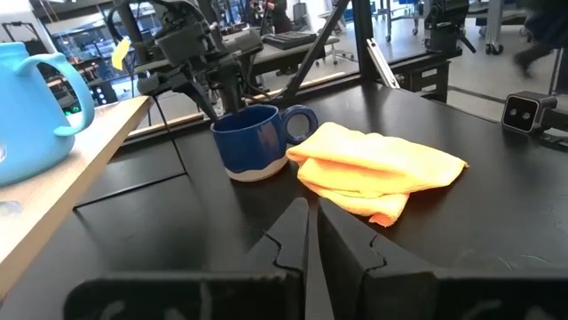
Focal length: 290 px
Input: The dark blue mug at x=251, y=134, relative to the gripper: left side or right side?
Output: left
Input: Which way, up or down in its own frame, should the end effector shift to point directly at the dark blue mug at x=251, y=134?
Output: down
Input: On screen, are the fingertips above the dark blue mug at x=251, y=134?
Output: no
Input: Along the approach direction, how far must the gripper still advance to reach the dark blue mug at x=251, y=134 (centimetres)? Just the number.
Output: 28.1
